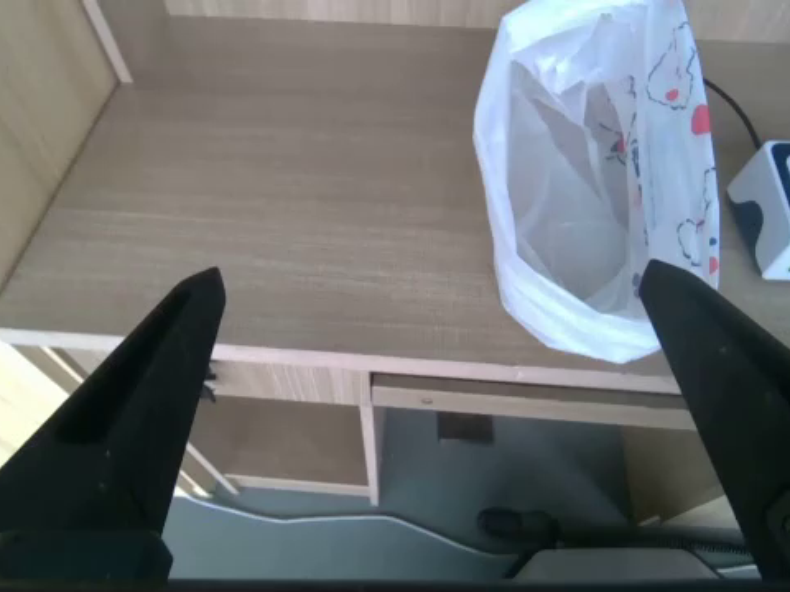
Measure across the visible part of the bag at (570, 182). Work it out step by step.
Physical size ≈ 16.5 cm
Endpoints: (487, 192), (714, 165)
Size in pixels = √((714 − 487)² + (192 − 165)²) = 229 px
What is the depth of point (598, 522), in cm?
103.0
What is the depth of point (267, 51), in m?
0.651
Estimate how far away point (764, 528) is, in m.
0.086
